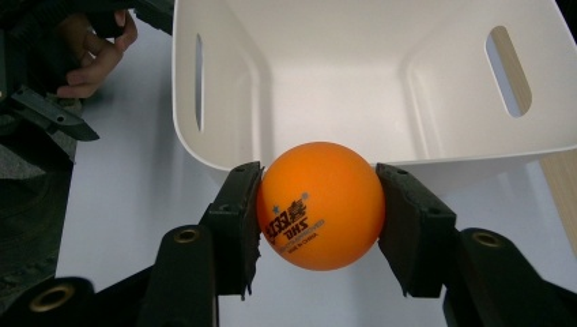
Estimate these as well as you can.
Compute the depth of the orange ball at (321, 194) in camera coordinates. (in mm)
Roughly 79mm.
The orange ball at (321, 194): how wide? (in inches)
About 1.5in across.
